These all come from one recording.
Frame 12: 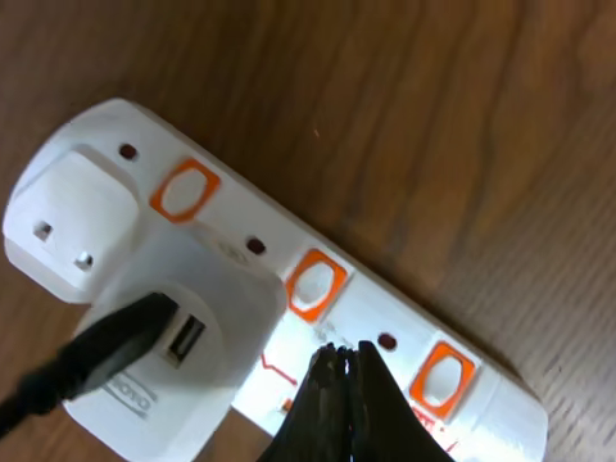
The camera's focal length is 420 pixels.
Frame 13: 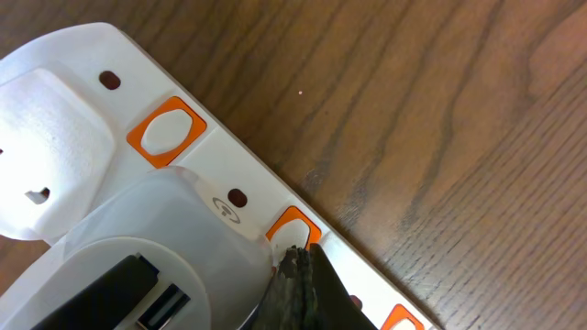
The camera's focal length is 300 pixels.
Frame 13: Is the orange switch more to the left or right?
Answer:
left
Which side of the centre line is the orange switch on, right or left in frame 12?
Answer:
right
